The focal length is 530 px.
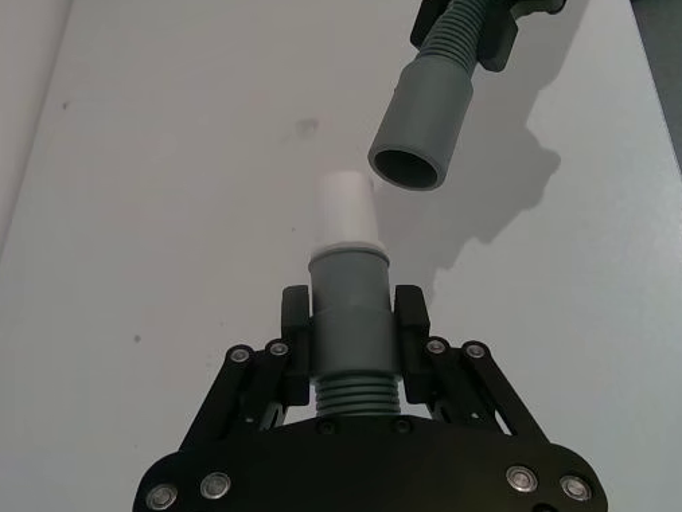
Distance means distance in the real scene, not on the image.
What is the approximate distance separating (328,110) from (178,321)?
186 mm

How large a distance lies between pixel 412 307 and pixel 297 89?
11.56 inches

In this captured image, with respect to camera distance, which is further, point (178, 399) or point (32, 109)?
point (32, 109)

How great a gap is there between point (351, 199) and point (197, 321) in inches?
8.26

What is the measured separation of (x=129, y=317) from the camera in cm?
37.3

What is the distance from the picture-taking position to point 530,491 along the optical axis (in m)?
0.108

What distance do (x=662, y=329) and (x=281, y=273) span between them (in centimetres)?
21.6

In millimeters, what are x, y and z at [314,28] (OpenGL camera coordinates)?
(-23, 189, -435)

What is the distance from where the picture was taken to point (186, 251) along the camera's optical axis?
1.266 feet

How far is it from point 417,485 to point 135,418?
10.71 inches

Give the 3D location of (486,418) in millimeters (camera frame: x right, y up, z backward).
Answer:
(37, -42, -137)

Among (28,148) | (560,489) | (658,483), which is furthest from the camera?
(28,148)

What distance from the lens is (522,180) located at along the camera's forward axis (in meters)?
0.312

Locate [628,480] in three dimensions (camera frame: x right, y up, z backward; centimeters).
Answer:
(12.8, -10.0, -23.7)

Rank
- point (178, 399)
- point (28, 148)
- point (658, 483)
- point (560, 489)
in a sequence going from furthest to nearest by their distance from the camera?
point (28, 148) > point (178, 399) > point (658, 483) > point (560, 489)

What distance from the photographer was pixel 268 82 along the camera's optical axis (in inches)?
16.80

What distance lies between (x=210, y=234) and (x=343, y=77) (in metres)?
0.155

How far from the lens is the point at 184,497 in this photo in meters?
0.104

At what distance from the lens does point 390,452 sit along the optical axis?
115 millimetres

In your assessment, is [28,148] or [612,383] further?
[28,148]

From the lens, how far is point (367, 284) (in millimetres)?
166

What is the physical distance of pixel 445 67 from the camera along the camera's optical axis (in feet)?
0.596

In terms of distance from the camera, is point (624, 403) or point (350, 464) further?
point (624, 403)
